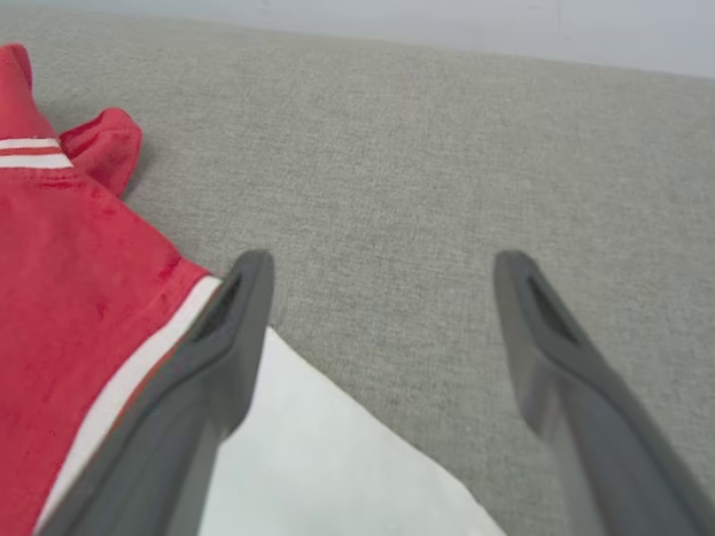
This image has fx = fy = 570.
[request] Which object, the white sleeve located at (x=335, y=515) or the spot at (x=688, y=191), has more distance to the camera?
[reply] That's the spot at (x=688, y=191).
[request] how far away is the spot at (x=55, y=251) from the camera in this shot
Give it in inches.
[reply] Roughly 8.0 inches.
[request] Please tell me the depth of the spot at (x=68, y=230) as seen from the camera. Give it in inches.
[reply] Somewhere near 8.3 inches.
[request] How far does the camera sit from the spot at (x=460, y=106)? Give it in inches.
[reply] Close to 12.2 inches.
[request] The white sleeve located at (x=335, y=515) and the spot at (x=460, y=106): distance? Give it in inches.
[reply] That's roughly 8.9 inches.
